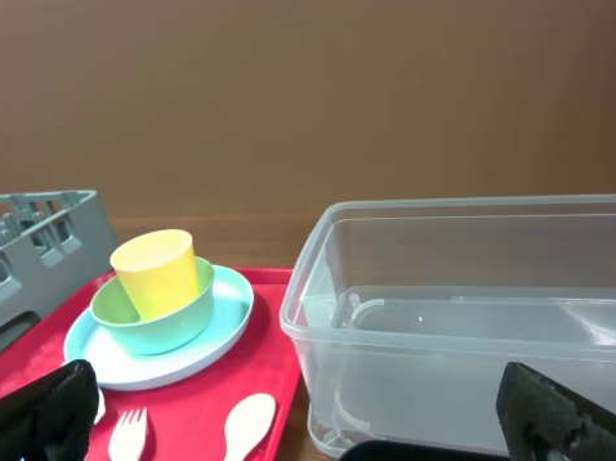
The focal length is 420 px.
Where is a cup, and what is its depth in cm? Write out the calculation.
Pixel: (154, 259)
Edges: (125, 289), (194, 254)
Size in the image = sqrt((194 - 125)^2 + (289 - 254)^2) = 77 px
Physical size: about 6.7 cm
Distance = focal length * physical size / size in the image = 420 * 6.7 / 77 = 36.5 cm
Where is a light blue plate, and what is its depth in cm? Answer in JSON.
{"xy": [128, 371], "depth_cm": 36.9}
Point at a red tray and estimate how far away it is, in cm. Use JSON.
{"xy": [188, 404], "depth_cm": 33.1}
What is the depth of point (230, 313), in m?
0.427
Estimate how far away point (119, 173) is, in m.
0.717
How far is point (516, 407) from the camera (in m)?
0.087
